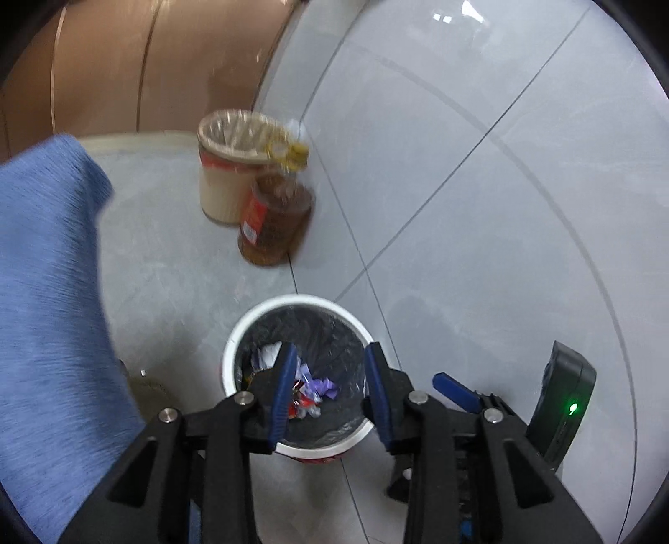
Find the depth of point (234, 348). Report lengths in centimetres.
31.5
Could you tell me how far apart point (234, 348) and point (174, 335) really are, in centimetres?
31.2
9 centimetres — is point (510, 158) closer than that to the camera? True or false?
false
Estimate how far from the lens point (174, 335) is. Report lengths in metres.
0.512
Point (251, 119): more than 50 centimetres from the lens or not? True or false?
true
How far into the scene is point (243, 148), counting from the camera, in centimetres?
69.3
